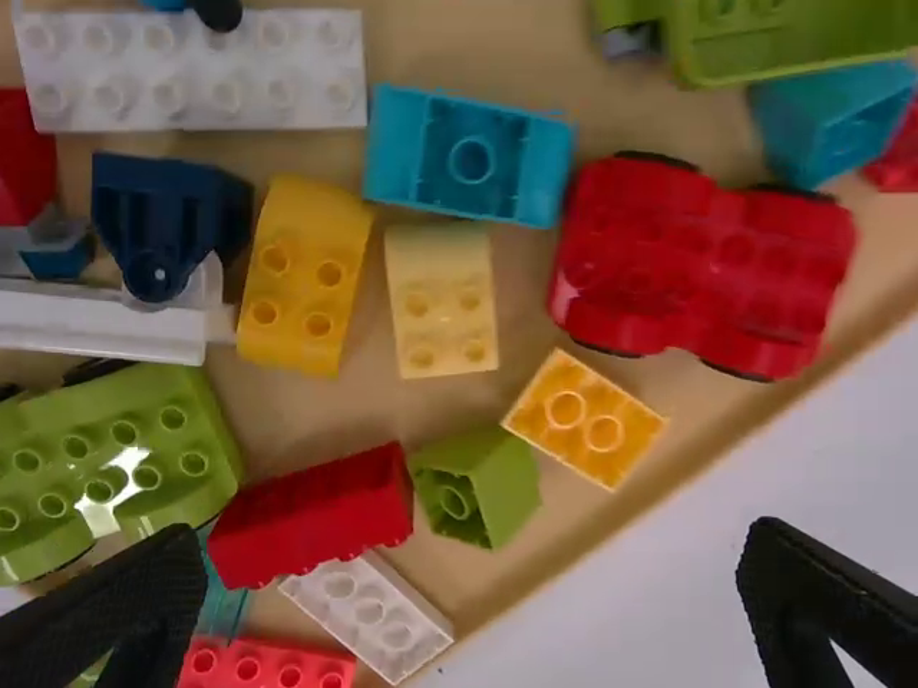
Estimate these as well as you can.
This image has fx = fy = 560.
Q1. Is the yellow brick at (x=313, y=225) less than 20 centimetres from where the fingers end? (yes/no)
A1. yes

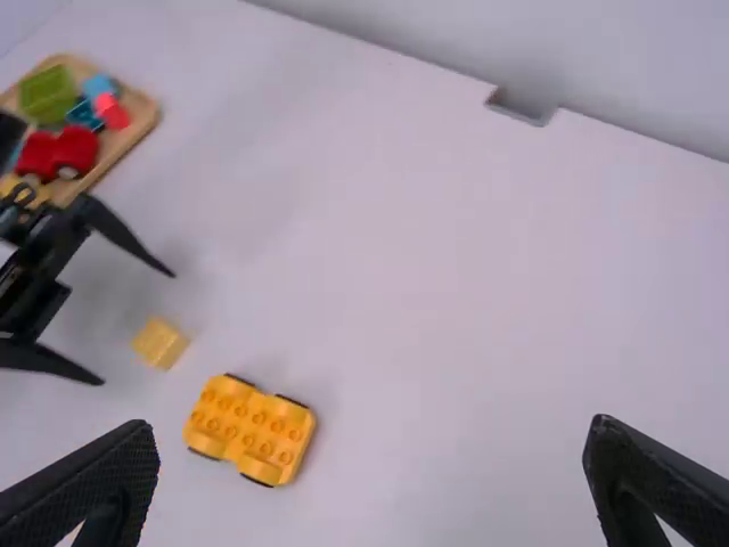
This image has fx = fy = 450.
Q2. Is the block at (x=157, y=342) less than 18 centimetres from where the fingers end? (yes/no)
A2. no

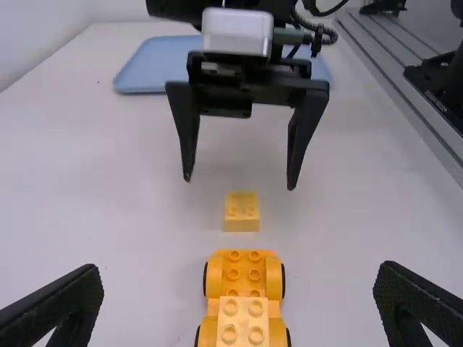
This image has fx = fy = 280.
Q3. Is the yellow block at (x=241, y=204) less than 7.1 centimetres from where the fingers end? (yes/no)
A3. no

